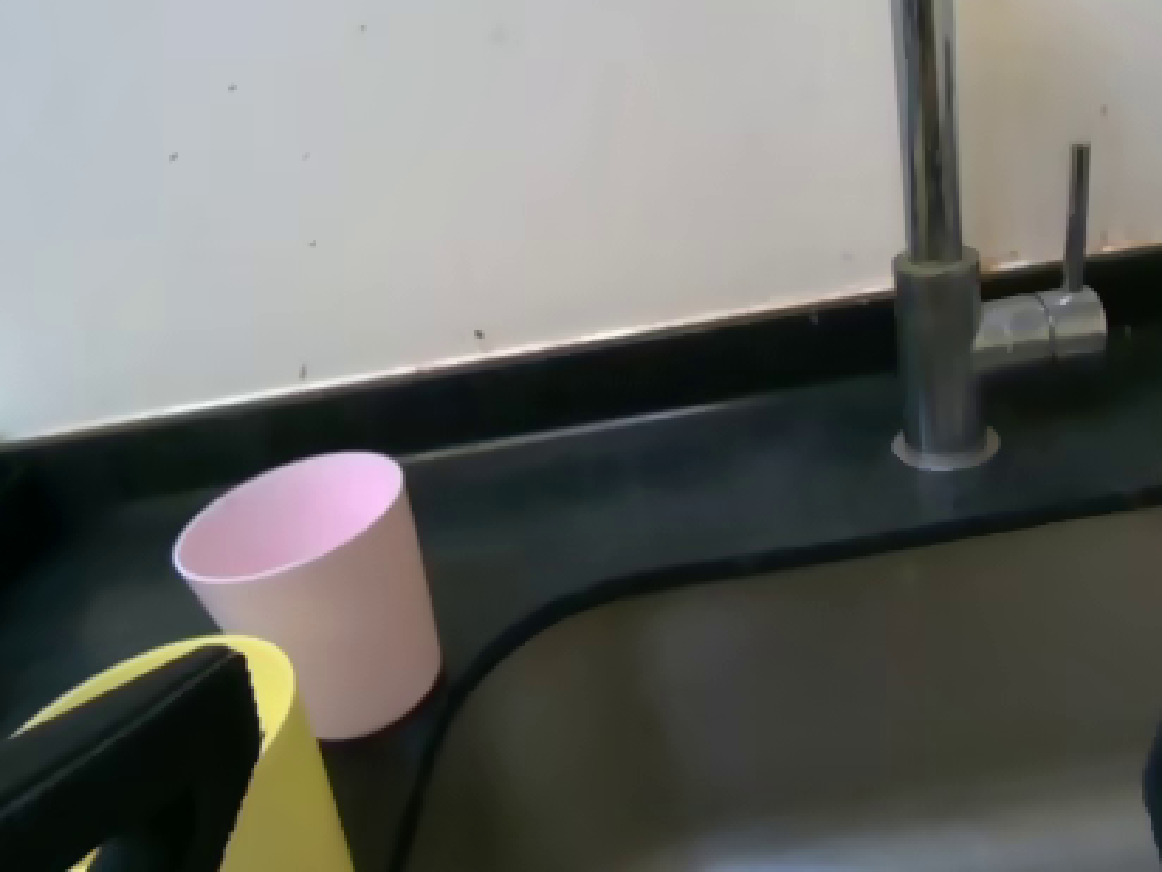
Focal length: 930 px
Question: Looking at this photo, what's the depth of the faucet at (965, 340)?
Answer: Roughly 0.409 m.

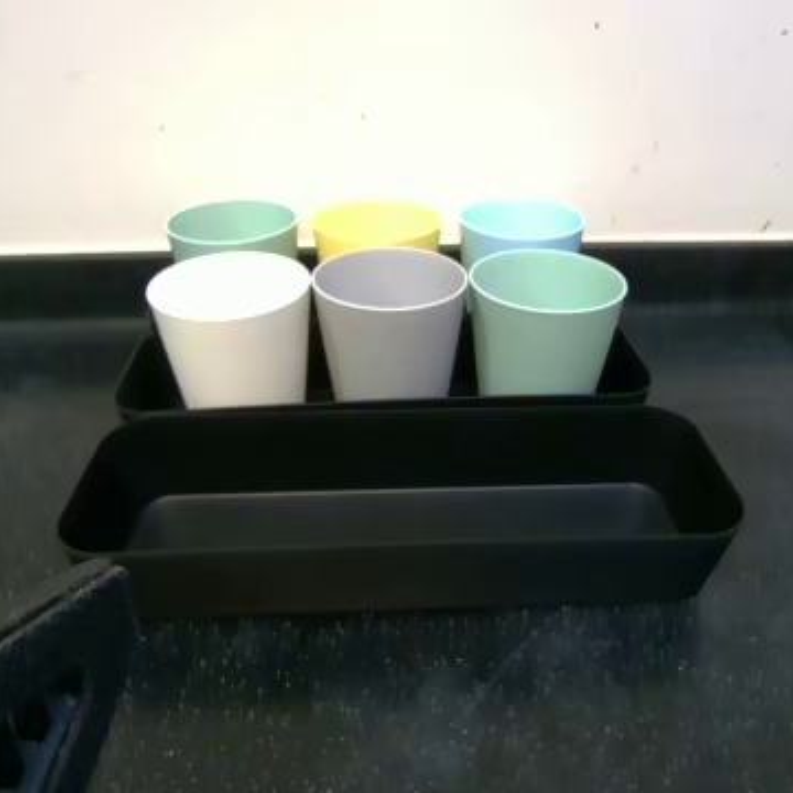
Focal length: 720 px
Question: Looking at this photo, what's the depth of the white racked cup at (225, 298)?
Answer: Roughly 0.356 m.

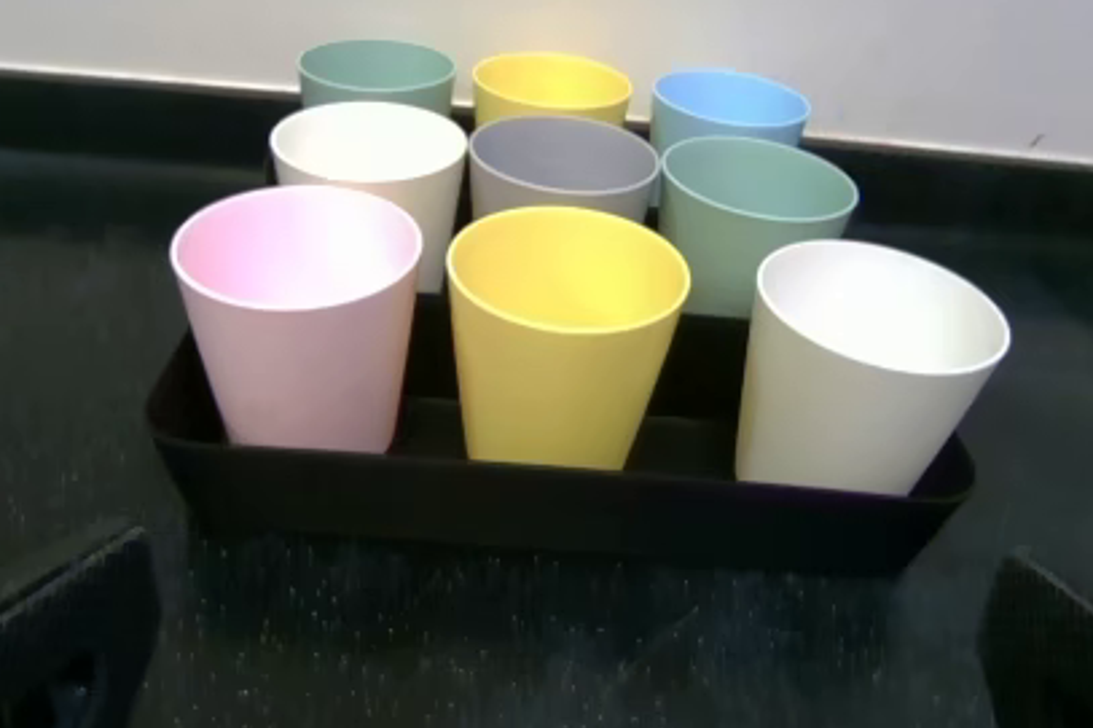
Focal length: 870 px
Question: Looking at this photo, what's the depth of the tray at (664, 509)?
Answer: Roughly 0.264 m.

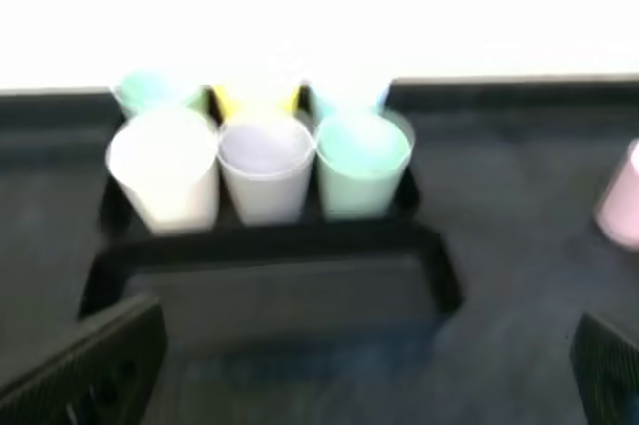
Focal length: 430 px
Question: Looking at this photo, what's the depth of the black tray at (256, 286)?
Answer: Roughly 0.343 m.

